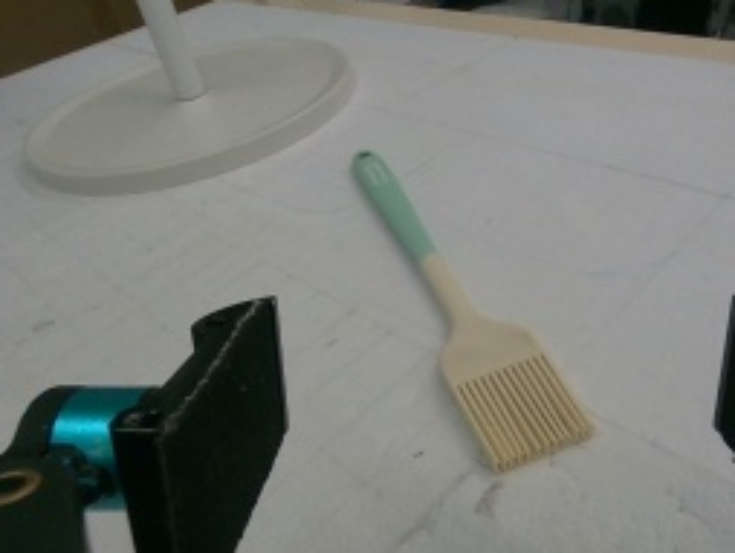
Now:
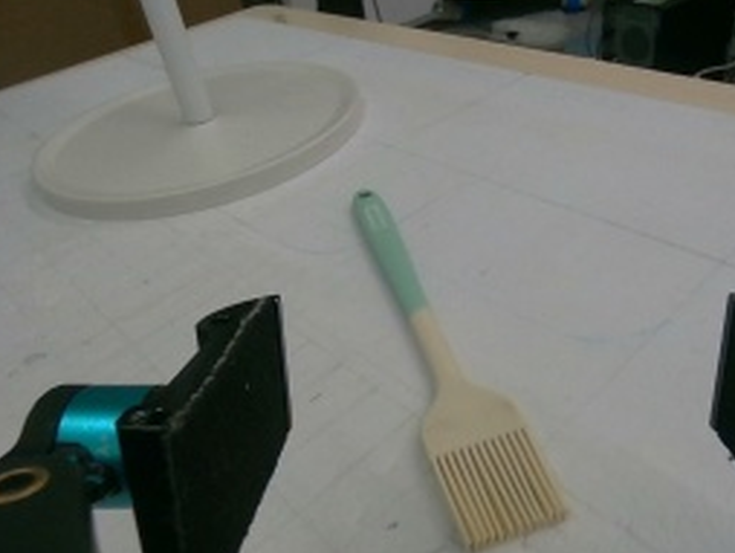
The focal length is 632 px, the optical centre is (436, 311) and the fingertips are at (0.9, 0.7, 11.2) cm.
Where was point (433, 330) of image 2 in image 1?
[443, 274]
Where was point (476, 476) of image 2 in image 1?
[499, 401]
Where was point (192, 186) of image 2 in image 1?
[188, 157]
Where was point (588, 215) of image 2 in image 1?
[589, 162]
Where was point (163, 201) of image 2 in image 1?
[160, 172]
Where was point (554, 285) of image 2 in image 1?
[560, 226]
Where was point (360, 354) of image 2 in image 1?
[372, 301]
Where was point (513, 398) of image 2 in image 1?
[530, 328]
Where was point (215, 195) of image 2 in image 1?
[213, 164]
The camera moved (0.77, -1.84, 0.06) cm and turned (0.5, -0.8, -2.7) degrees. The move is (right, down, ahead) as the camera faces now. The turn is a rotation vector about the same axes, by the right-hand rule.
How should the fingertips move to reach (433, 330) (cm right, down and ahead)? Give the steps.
Same point in image 1: (443, 274)
Lens distortion: small
Corrected for the turn = (443, 274) rotated by (-0.5, 0.8, 2.7) degrees = (453, 280)
Disparity in y = 280 - 330 = -50 px
Pixels from centre = 280 - 311 = -31 px
Depth = (focal length * move down - pixels from centre * move ahead) / disparity = (632 * (-1.84) - (-31) * 0.06) / (-50) = (-1162.88 - (-1.86)) / (-50) = -1161.02 / (-50) = 23.2 cm
Right of the camera = (x - centre x) * depth / focal length = (433 - 436) * 23.2 / 632 = -0.1 cm
Down from the camera = (y - centre y) * depth / focal length = (330 - 311) * 23.2 / 632 = 0.7 cm
From the fingertips = (right, down, depth) - fingertips = (-0.1, 0.7, 23.2) - (0.9, 0.7, 11.2) = (-1.0, 0.0, 12.0) cm
Would closing now pinch that exact spot? no
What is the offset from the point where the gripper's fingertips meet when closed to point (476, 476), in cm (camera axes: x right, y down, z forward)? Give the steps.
Same point in image 1: (499, 401)
Lens distortion: small
Corrected for the turn = (499, 401) rotated by (-0.5, 0.8, 2.7) degrees = (504, 410)
Disparity in y = 410 - 476 = -66 px
Pixels from centre = 410 - 311 = 99 px
Depth = (focal length * move down - pixels from centre * move ahead) / disparity = (632 * (-1.84) - 99 * 0.06) / (-66) = (-1162.88 - 5.94) / (-66) = -1168.82 / (-66) = 17.7 cm
Right of the camera = (x - centre x) * depth / focal length = (476 - 436) * 17.7 / 632 = 1.1 cm
Down from the camera = (y - centre y) * depth / focal length = (476 - 311) * 17.7 / 632 = 4.6 cm
From the fingertips = (right, down, depth) - fingertips = (1.1, 4.6, 17.7) - (0.9, 0.7, 11.2) = (0.2, 3.9, 6.5) cm
Would closing now pinch that exact spot? no
